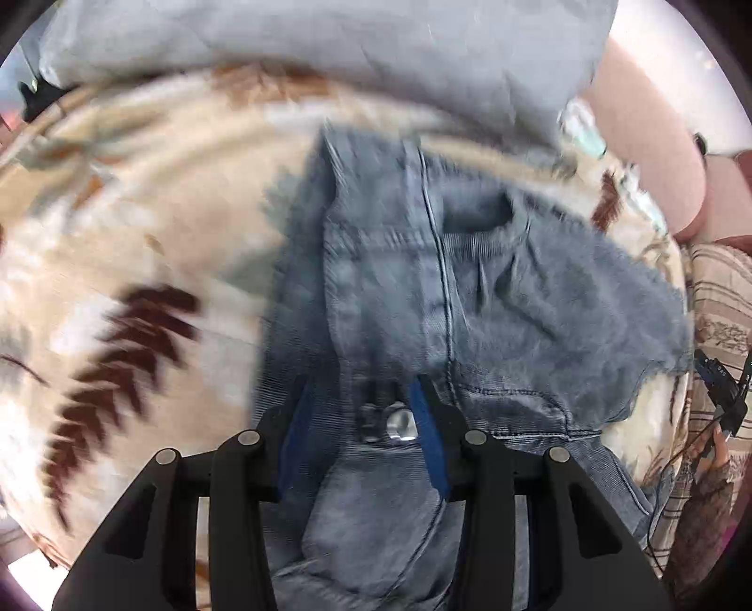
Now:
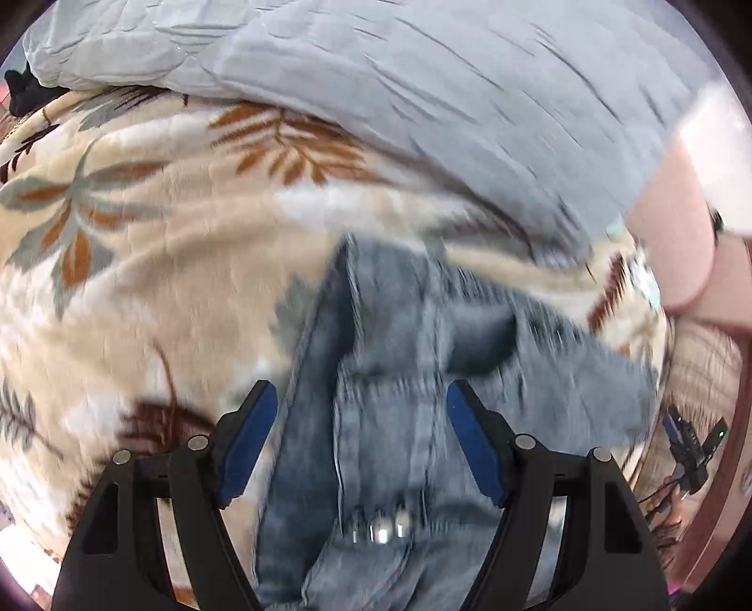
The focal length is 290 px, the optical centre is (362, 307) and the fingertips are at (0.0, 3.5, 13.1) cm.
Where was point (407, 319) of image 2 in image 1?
[391, 184]
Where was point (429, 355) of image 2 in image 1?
[422, 215]
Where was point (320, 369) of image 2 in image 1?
[310, 236]
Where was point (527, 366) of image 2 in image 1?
[534, 231]
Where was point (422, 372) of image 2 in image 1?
[417, 229]
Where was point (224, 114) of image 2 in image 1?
[215, 70]
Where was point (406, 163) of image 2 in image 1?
[375, 91]
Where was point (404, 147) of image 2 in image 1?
[363, 65]
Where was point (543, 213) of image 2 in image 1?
[499, 98]
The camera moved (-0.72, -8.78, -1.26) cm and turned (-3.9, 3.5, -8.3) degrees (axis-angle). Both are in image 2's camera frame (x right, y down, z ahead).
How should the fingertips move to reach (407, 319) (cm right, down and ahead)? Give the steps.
Same point in image 1: (391, 184)
Lens distortion: small
Without the rotation = (391, 184) rotated by (3.9, -3.5, 8.3) degrees = (393, 165)
Shift in y = 165 - 319 = -154 px
Pixels from centre = 165 - 307 = -142 px
Depth = (focal length · move down - pixels from centre · move ahead) / shift = (290 · (-8.78) - (-142) · (-1.26)) / (-154) = (-2546.2 - 178.92) / (-154) = -2725.12 / (-154) = 17.7 cm
Right of the camera = (x - centre x) · depth / focal length = (407 - 362) · 17.7 / 290 = 2.7 cm
Down from the camera = (y - centre y) · depth / focal length = (319 - 307) · 17.7 / 290 = 0.7 cm
Offset = (right, down, depth) - fingertips = (2.7, 0.7, 17.7) - (0.0, 3.5, 13.1) = (2.7, -2.8, 4.6) cm
Is that point where the fingertips would close? no
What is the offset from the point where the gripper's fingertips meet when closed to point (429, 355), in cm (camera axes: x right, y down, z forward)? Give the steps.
Same point in image 1: (422, 215)
Lens distortion: small
Without the rotation = (422, 215) rotated by (3.9, -3.5, 8.3) degrees = (419, 203)
Shift in y = 203 - 355 = -152 px
Pixels from centre = 203 - 307 = -104 px
Depth = (focal length · move down - pixels from centre · move ahead) / shift = (290 · (-8.78) - (-104) · (-1.26)) / (-152) = (-2546.2 - 131.04) / (-152) = -2677.24 / (-152) = 17.6 cm
Right of the camera ≈ 4.2 cm
Down from the camera ≈ 3.0 cm
Offset = (right, down, depth) - fingertips = (4.2, 3.0, 17.6) - (0.0, 3.5, 13.1) = (4.2, -0.5, 4.5) cm
Is that point where the fingertips would close? no
